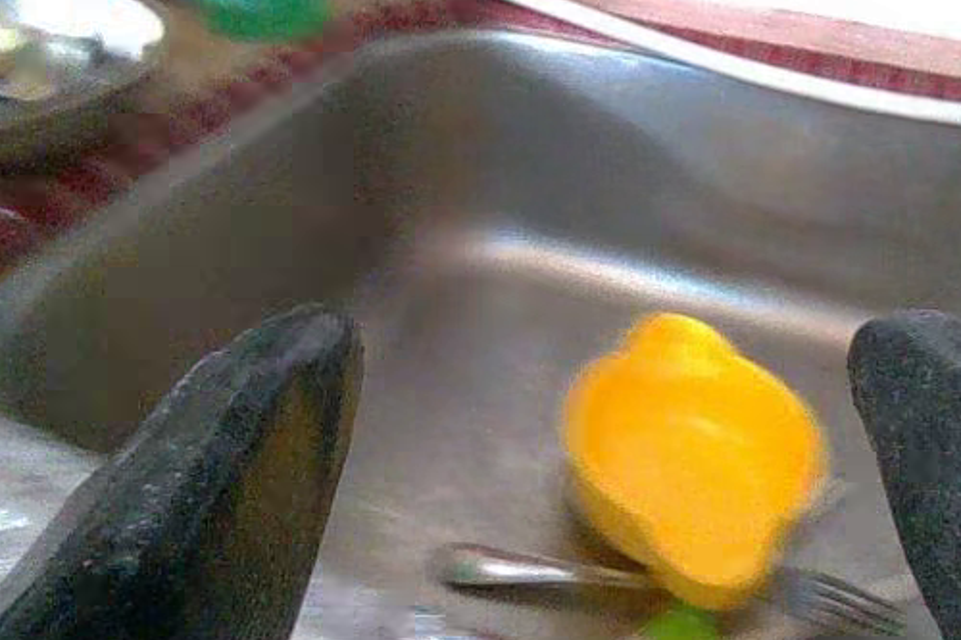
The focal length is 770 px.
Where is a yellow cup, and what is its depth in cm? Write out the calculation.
Location: (690, 446)
Endpoints: (579, 376), (786, 533)
Span in pixels = √((786 − 579)² + (533 − 376)²) = 260 px
Physical span ≈ 10.6 cm
Depth = focal length × physical span / span in pixels = 770 × 10.6 / 260 = 31.4 cm
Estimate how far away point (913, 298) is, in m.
0.40
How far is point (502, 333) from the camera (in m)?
0.43
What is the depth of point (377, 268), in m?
0.43
